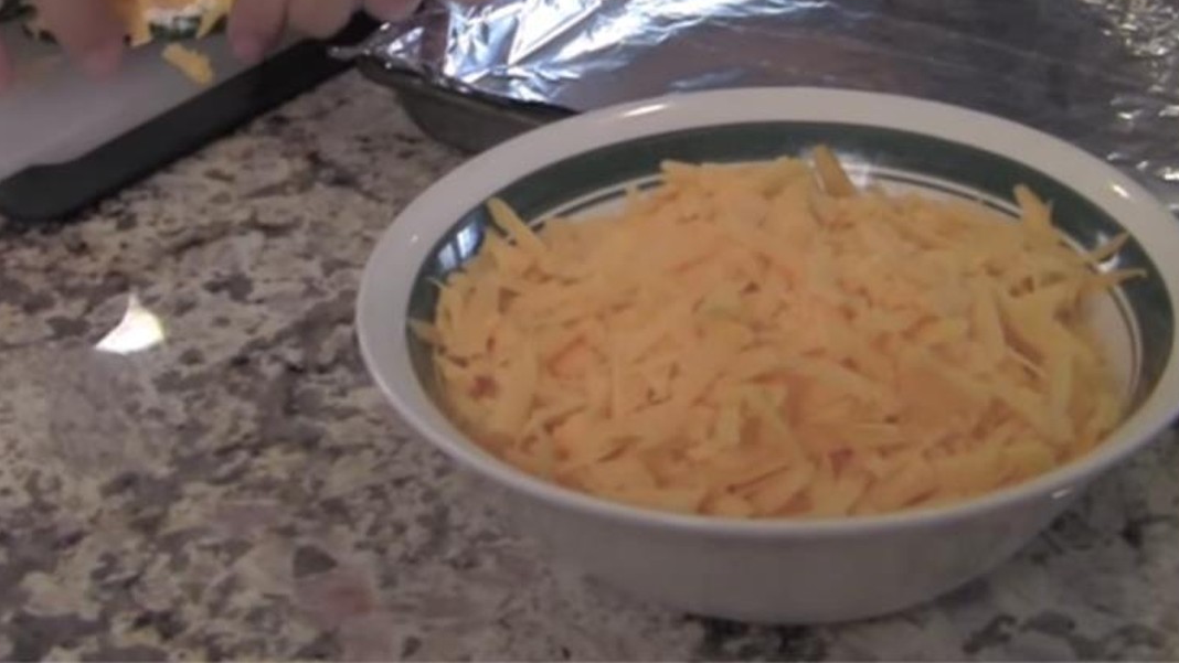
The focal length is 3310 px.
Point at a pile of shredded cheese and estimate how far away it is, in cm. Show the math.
Location: (781, 348)
Endpoints: (420, 329), (1097, 348)
Size in pixels = √((1097 - 420)² + (348 - 329)²) = 677 px
Physical size ≈ 17.0 cm
Depth = focal length · physical size / size in pixels = 3310 · 17.0 / 677 = 83.1 cm
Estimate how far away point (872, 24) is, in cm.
106.2
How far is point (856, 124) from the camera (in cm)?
90.8
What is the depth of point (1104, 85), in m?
1.02
